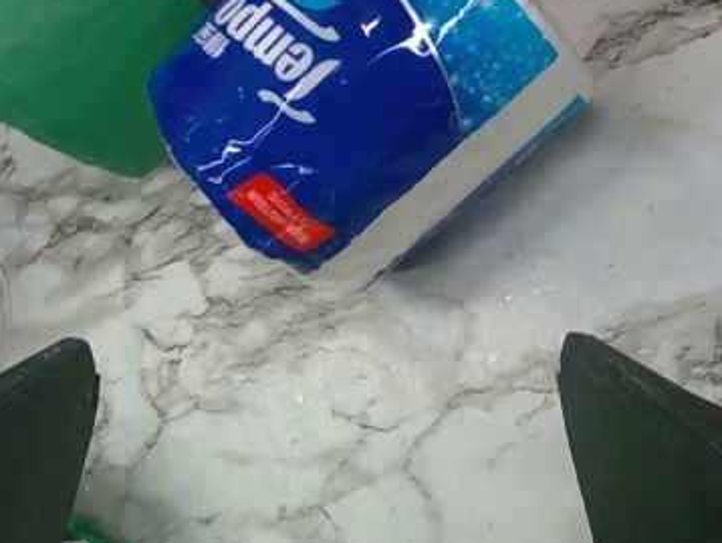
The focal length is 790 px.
* **depth to the spot at (666, 305):** 10.6 inches
* **the spot at (234, 249) depth:** 14.2 inches
* **the spot at (589, 479)/the spot at (478, 95) closer to camera:** The spot at (589, 479)
* **the spot at (478, 257) distance from lens:** 12.0 inches
* **far object the spot at (589, 49) vs the spot at (245, 77):** The spot at (589, 49)
